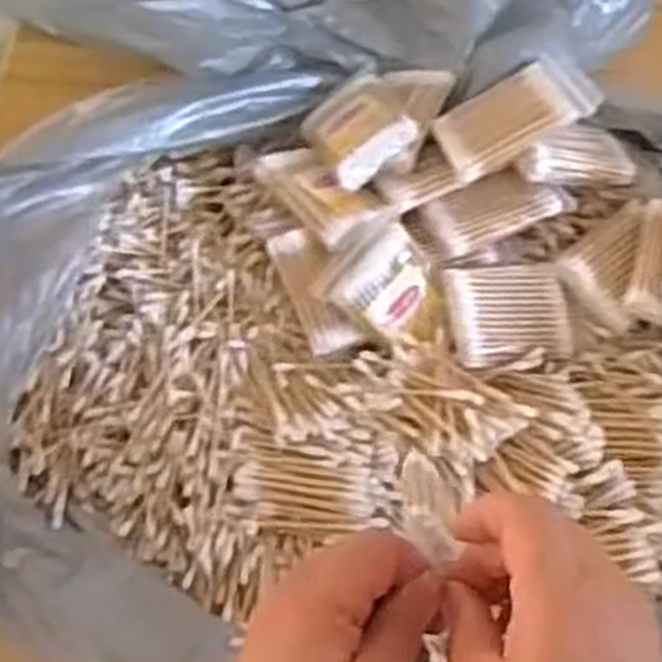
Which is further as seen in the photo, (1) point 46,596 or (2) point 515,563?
(1) point 46,596

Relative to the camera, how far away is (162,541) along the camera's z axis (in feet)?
1.95

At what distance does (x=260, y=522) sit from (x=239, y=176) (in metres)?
0.22

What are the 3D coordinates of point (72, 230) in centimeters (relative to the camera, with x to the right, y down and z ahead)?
(-14.7, -5.7, 60.3)

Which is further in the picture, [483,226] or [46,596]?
[483,226]

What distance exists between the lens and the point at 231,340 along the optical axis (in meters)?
0.61

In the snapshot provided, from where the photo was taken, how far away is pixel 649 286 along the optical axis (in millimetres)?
590

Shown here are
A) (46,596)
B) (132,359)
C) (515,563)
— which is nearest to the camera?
(515,563)

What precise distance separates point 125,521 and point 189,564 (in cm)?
4.3

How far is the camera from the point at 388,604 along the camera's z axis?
419 millimetres

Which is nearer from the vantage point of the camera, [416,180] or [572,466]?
[572,466]

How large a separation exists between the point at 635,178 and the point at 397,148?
0.15m

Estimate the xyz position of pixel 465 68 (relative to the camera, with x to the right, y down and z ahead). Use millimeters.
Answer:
(82, -160, 634)

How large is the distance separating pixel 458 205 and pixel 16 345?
0.866ft

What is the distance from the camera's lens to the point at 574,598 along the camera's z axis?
0.36 meters

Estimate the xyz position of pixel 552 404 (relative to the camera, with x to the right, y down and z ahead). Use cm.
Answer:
(12.3, 4.1, 58.2)

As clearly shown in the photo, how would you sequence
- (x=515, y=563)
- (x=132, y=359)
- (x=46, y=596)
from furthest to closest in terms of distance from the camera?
(x=132, y=359) > (x=46, y=596) > (x=515, y=563)

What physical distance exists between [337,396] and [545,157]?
18.2 centimetres

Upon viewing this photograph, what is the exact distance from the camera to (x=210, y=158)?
26.16 inches

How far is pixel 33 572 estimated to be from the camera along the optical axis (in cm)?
55.7

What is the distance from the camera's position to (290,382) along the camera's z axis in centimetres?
59.8

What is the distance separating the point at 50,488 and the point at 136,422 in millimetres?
59

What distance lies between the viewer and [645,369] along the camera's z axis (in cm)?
60.1
